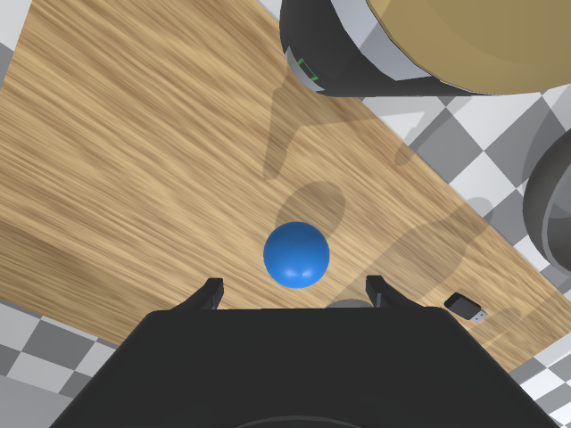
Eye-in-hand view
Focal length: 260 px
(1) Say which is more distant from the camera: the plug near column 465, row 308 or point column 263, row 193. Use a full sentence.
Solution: Out of the plug near column 465, row 308 and point column 263, row 193, the one further from the camera is the plug near column 465, row 308.
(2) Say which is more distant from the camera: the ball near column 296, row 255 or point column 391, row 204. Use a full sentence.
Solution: Out of the ball near column 296, row 255 and point column 391, row 204, the one further from the camera is point column 391, row 204.
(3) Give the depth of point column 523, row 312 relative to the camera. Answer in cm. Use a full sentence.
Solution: The camera is separated from point column 523, row 312 by 23.7 centimeters.
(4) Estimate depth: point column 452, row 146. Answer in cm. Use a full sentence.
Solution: Point column 452, row 146 appears at a camera distance of 17.1 centimeters.
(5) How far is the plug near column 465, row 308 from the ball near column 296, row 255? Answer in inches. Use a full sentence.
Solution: distance from the plug near column 465, row 308 to the ball near column 296, row 255 is roughly 6.8 inches
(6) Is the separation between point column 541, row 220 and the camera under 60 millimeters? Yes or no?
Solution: No
